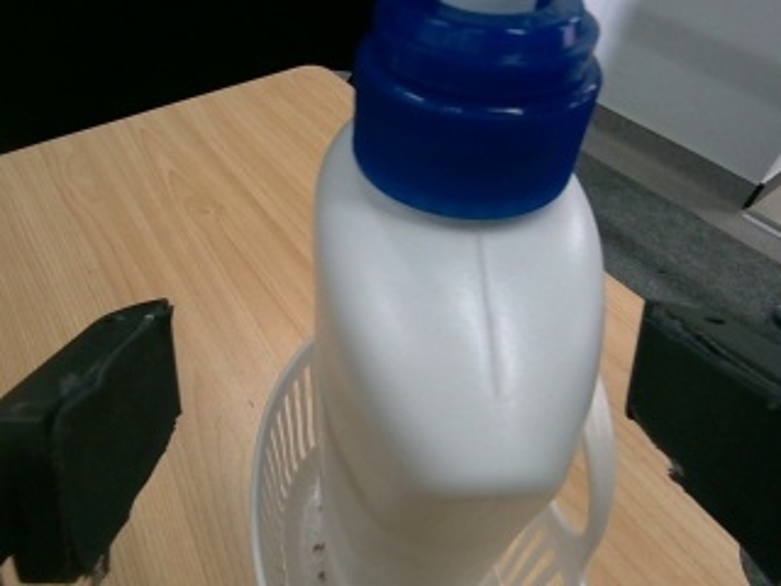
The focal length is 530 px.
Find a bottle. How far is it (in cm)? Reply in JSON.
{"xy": [457, 333], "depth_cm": 7.5}
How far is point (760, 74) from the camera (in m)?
1.172
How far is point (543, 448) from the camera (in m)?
0.072
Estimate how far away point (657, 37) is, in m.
1.283
